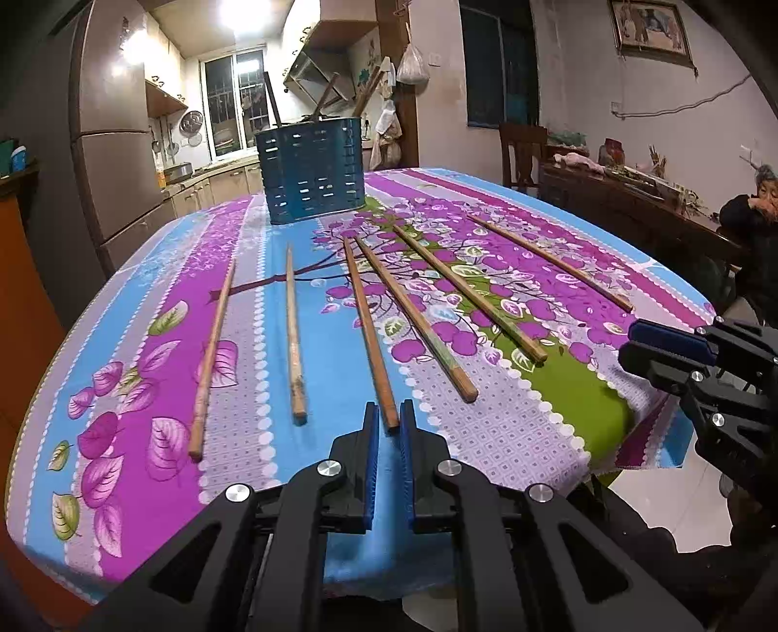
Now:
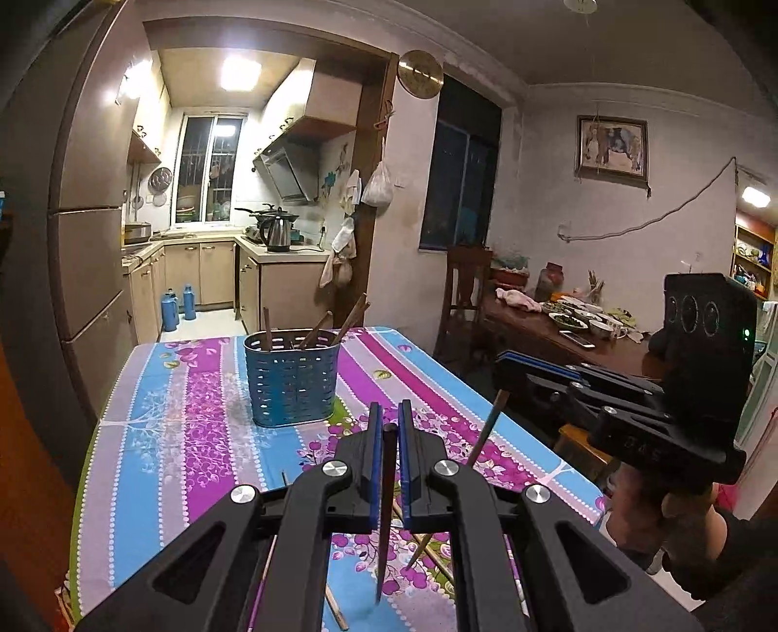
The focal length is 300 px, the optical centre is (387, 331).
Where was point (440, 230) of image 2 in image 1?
[488, 112]
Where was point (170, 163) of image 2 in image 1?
[197, 105]
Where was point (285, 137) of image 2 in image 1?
[308, 47]
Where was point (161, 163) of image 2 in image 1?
[188, 108]
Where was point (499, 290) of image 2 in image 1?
[557, 156]
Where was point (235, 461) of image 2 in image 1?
[237, 250]
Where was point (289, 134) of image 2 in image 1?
[311, 43]
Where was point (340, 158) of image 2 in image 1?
[369, 53]
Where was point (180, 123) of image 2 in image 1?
[197, 70]
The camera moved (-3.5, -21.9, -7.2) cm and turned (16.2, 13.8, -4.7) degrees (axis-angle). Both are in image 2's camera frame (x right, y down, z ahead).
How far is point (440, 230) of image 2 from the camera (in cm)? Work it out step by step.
Same point in image 1: (488, 112)
Lens distortion: too large to triangulate
Depth: about 203.5 cm
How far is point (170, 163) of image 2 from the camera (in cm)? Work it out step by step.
Same point in image 1: (197, 105)
Lens distortion: too large to triangulate
Depth: about 225.7 cm
